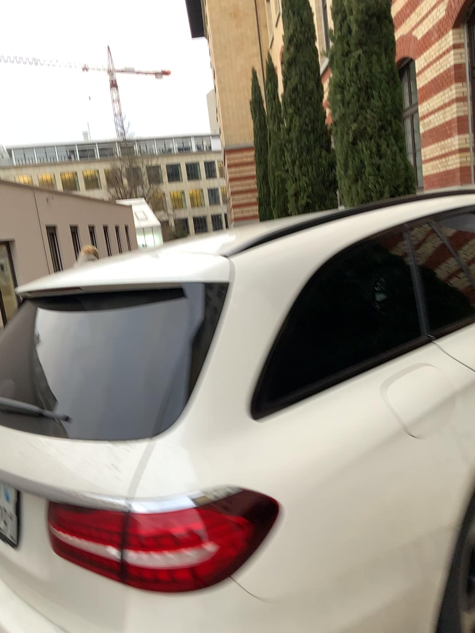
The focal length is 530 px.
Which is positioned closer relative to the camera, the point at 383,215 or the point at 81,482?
the point at 81,482

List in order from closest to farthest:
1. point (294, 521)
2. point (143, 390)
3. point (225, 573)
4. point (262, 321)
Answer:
point (225, 573) → point (294, 521) → point (143, 390) → point (262, 321)

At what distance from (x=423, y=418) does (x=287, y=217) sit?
0.80 m

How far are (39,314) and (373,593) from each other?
1.22m

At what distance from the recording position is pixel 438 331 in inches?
62.7

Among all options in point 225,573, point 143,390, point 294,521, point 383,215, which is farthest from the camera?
point 383,215

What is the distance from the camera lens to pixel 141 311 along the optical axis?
4.26 ft

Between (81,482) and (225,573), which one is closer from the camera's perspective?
(225,573)

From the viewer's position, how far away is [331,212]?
168 cm

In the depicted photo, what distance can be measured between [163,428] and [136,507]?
16 cm

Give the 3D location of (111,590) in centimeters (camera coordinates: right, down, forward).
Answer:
(-25, 55, 103)

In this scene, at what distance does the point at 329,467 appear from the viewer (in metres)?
1.12

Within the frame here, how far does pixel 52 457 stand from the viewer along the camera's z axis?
1172mm

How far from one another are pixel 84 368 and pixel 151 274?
0.28 metres

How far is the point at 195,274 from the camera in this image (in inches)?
50.6

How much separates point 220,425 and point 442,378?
0.71 meters

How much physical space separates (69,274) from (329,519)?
37.0 inches

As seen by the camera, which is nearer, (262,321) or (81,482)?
(81,482)

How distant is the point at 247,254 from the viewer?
4.50ft

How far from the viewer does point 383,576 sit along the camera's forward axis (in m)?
1.15

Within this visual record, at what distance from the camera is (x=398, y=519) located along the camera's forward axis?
3.91 ft

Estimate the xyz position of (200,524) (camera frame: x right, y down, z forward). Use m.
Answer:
(-0.07, 0.40, 0.98)

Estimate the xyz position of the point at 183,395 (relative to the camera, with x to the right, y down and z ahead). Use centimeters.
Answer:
(-11, 18, 111)
